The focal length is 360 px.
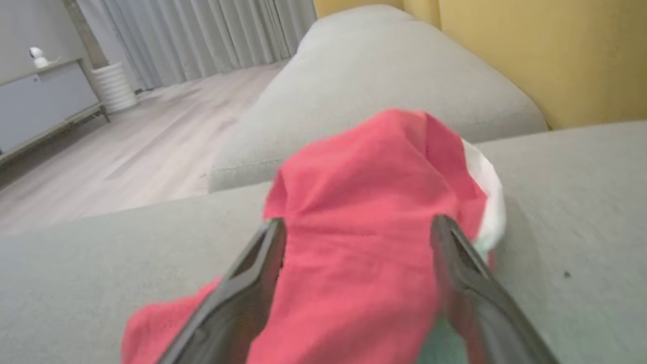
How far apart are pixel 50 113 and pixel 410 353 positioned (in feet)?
9.654

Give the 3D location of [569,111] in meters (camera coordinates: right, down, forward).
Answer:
(0.364, -0.105, 0.509)

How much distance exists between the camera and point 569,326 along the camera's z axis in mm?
162

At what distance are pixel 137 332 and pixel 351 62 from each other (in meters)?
0.794

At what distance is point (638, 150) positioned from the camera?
11.29 inches

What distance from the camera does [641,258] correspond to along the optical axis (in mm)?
184

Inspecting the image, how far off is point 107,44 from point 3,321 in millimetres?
3911

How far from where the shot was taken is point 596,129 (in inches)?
13.98

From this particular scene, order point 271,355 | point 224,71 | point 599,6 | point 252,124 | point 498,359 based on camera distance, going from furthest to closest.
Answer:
point 224,71 → point 252,124 → point 599,6 → point 271,355 → point 498,359

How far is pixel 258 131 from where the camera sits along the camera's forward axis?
2.096ft

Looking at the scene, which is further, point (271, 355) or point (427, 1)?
point (427, 1)

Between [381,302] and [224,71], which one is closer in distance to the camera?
[381,302]

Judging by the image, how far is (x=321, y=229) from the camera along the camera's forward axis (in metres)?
0.165

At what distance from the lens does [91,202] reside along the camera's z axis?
61.43 inches

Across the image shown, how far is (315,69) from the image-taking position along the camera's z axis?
0.905 metres

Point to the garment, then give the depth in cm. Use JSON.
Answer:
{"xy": [367, 162], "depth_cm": 17.9}

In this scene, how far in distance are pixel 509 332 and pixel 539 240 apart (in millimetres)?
183

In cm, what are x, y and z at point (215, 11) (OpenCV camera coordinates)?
(-100.4, -159.6, 353.3)
